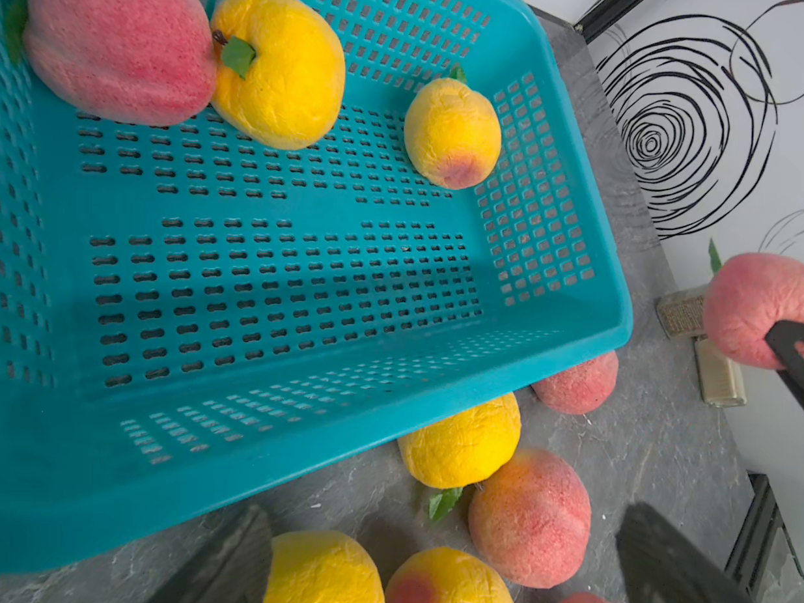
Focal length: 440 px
> Is a small leftward camera yaw a good way to centre the basket seen at (150, 318)?
Yes.
> Should a stitched panorama frame go on the right or left edge to reveal more space on the pink-red round toy peach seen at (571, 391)'s side of the gripper?
Right.
> Measuring the gap starting at the gripper and ending at the pink-red round toy peach, which direction would the ruler point, from the camera's view, right or left?
Right.
> Would panning the wrist camera slightly left bring the basket seen at (150, 318) nearer the image centre?
Yes.
